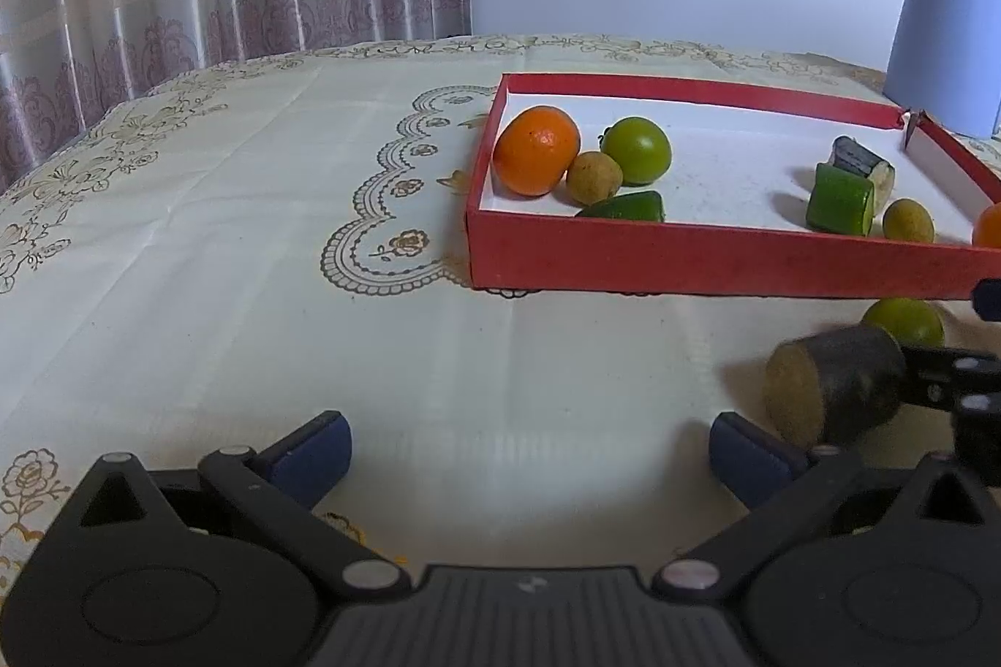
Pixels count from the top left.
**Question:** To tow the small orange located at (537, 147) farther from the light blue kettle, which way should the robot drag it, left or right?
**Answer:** left

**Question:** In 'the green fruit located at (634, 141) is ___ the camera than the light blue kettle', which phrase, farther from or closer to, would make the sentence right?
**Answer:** closer to

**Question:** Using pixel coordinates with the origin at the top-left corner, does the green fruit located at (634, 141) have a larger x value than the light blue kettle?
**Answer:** no

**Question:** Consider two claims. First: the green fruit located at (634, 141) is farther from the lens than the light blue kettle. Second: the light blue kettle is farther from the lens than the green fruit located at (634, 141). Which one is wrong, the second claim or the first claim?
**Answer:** the first claim

